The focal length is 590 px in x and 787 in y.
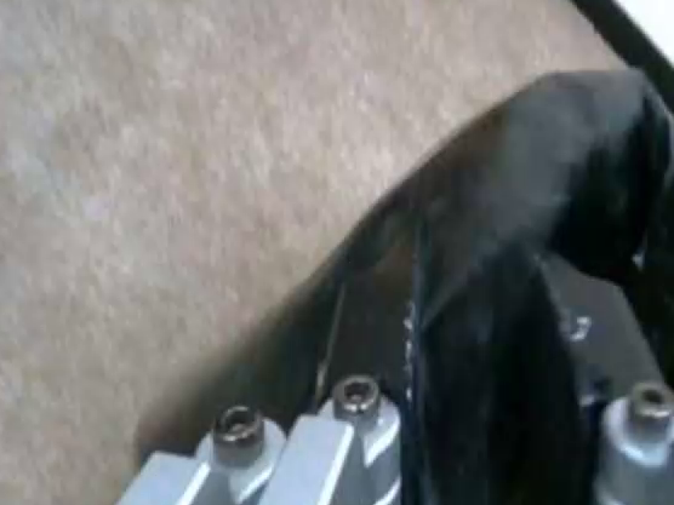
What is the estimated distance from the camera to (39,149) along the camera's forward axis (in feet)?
1.354

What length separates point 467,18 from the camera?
0.738 meters

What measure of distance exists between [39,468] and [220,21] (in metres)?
0.309

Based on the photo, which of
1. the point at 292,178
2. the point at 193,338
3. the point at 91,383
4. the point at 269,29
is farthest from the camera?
the point at 269,29

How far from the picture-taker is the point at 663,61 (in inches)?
35.56

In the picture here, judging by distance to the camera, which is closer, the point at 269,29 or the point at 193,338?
the point at 193,338

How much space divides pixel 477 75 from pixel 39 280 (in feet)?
1.641

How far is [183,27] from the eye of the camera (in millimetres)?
510

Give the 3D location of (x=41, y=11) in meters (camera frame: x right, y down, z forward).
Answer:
(-0.205, -0.128, 0.457)

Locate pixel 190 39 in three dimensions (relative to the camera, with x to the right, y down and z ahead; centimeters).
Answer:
(-11.5, -13.0, 50.8)

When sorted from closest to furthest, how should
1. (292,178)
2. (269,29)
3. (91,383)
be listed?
(91,383)
(292,178)
(269,29)

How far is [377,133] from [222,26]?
0.154 meters

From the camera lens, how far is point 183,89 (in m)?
0.485

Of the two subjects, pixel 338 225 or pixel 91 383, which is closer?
pixel 91 383

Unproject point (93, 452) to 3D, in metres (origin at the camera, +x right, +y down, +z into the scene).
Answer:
(-0.134, 0.085, 0.354)

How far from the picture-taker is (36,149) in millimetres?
412

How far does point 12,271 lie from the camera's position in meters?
0.376

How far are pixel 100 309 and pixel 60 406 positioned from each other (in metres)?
0.051

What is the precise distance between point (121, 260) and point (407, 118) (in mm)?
308

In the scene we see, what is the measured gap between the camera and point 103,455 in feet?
1.165

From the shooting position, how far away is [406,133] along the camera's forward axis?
1.941 ft

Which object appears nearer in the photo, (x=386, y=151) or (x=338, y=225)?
(x=338, y=225)

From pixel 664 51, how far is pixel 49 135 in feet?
2.915
